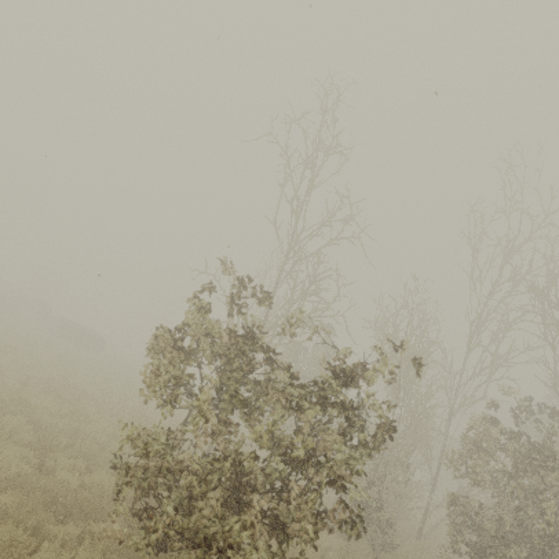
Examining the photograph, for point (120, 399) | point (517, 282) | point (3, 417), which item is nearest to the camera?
point (3, 417)

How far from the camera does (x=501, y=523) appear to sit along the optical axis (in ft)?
36.5

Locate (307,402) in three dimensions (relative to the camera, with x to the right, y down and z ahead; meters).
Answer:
(0.40, 1.74, 6.24)

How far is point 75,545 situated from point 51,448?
3836 millimetres

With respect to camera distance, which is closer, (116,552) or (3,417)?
(116,552)

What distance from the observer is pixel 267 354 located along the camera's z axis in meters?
6.76

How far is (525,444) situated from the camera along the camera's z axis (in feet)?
41.4

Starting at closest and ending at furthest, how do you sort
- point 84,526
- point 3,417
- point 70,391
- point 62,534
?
point 62,534, point 84,526, point 3,417, point 70,391

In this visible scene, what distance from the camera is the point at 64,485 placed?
27.6 ft

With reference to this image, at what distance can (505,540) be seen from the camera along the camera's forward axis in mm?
10760

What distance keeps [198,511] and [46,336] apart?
2489 cm

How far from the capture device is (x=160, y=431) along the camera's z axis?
6292 mm

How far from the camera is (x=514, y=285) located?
1770 cm

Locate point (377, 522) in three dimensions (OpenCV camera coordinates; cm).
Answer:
(302, 741, 1360)

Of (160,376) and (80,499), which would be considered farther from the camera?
(80,499)

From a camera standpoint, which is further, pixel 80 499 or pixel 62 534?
pixel 80 499

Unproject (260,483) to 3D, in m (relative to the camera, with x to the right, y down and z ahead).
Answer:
(-0.24, 2.75, 5.99)

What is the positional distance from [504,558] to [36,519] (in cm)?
1061

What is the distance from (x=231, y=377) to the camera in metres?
6.75

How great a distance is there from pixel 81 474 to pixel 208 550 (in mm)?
5152

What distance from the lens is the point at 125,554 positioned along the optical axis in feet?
23.6
